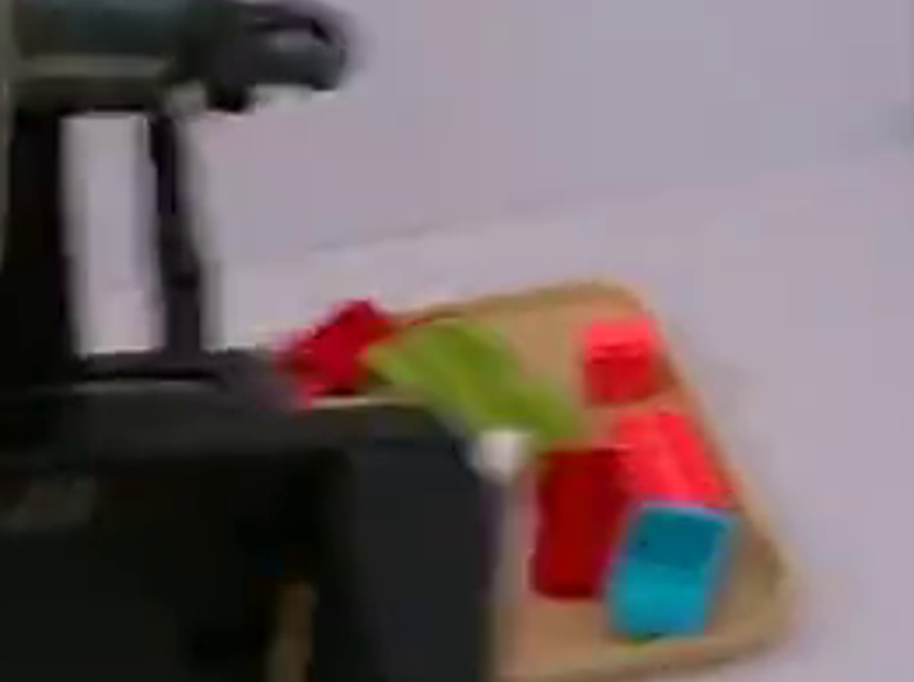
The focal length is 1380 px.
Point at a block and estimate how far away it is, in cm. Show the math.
Location: (670, 568)
Edge pixels: (611, 570), (726, 570)
Span in pixels = 726 - 611 = 115 px
True span ~ 3.9 cm
Depth = focal length * true span / span in pixels = 1380 * 3.9 / 115 = 46.8 cm
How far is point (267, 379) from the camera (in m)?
0.168
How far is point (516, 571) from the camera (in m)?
0.509
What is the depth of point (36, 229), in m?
0.144
